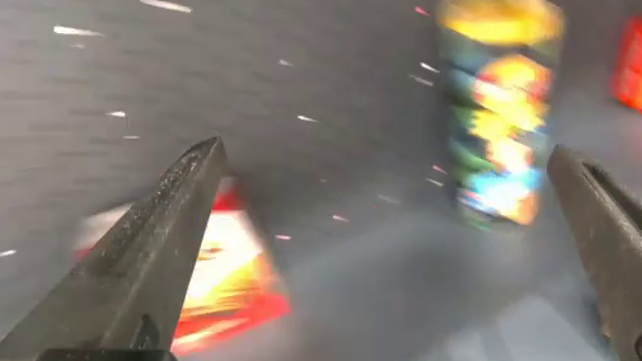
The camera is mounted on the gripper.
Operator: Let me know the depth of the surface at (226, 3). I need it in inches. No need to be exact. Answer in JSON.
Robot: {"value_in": 11}
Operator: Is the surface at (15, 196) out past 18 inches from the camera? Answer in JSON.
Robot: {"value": false}
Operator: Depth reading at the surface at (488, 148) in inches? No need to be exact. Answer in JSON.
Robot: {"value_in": 14}
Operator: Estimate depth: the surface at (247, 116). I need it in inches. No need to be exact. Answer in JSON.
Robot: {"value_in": 13}
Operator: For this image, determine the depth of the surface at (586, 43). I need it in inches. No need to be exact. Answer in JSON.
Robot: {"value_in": 16}
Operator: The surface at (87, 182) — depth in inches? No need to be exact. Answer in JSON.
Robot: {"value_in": 13}
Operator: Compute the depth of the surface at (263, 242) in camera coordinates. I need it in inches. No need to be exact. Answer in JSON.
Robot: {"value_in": 16}
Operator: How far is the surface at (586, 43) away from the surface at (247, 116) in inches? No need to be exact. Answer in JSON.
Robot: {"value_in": 14}
